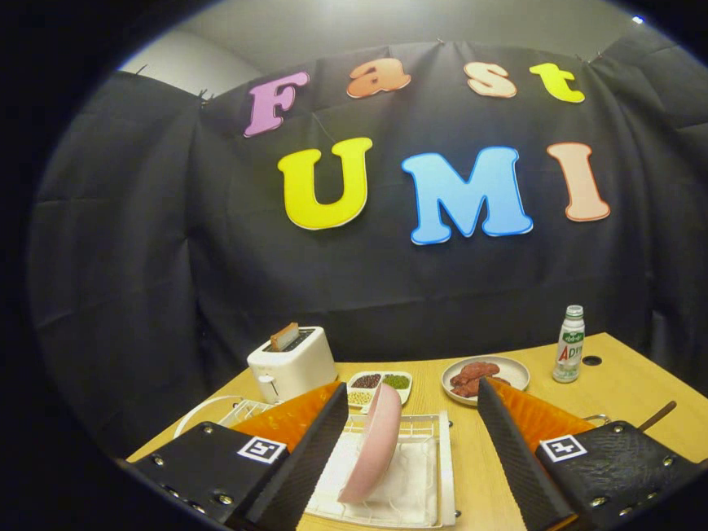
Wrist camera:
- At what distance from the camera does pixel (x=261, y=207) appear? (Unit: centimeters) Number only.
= 89.7
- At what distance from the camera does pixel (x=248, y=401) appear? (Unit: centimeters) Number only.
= 46.5
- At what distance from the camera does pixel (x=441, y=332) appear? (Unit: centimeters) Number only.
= 74.3
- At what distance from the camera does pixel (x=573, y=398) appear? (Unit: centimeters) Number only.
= 33.4
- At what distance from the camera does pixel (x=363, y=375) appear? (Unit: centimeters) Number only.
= 64.5
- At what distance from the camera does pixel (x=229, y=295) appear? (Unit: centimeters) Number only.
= 95.4
